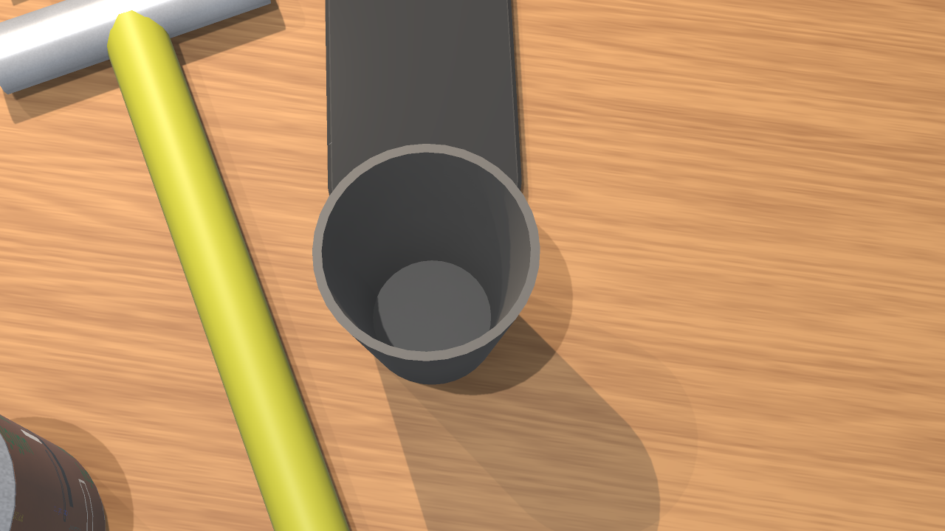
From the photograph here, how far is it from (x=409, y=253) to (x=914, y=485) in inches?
8.11

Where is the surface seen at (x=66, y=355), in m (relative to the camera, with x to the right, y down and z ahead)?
(-0.154, 0.034, 0.505)

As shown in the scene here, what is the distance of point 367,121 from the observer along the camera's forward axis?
1.723 feet

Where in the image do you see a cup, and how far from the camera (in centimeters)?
[427,259], 51.2 centimeters

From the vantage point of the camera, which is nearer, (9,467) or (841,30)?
(9,467)

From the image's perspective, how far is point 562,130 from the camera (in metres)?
0.534

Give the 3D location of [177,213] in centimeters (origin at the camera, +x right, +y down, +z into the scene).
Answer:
(-11.0, -1.9, 49.7)

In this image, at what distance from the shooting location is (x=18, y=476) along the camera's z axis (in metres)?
0.391

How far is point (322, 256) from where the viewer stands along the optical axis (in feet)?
1.398

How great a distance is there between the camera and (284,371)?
48.4 centimetres

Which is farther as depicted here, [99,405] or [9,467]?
[99,405]

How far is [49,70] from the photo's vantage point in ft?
1.713

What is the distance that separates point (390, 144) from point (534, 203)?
0.200 ft

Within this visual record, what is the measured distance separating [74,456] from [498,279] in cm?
17.0

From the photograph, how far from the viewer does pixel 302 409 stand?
48.2 cm

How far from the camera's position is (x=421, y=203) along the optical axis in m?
0.468

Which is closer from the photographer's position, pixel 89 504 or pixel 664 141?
pixel 89 504

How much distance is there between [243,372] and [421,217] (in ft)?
0.278
